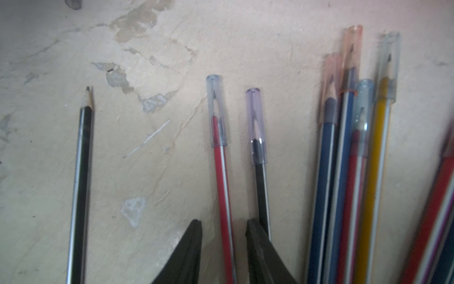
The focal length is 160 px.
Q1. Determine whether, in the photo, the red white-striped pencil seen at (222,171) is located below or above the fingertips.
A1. Above.

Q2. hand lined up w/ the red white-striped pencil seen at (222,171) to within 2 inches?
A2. Yep.

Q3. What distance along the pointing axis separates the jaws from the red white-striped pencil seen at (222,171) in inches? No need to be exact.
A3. 1 inch.

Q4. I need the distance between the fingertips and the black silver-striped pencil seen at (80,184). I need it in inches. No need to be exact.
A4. 4 inches.

